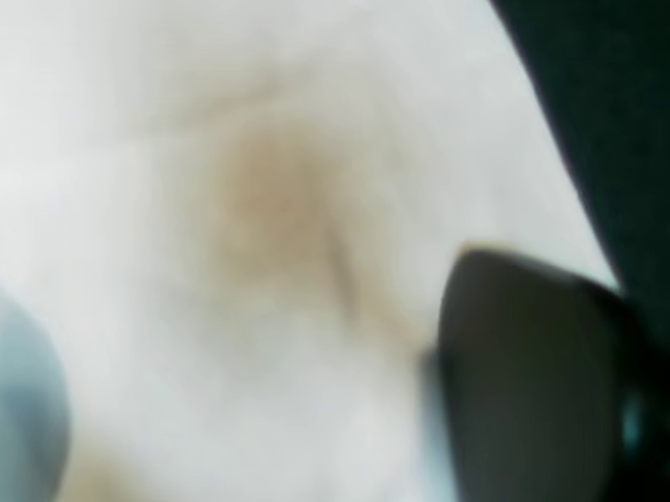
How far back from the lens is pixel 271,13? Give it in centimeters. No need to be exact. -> approx. 12 centimeters
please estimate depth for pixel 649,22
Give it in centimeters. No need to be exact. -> approx. 12 centimeters
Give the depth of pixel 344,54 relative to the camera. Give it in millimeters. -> approx. 122 millimeters
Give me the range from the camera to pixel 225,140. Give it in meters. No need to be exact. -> approx. 0.12 meters
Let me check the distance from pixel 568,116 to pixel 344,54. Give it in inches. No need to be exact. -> approx. 1 inch
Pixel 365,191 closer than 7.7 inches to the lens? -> yes
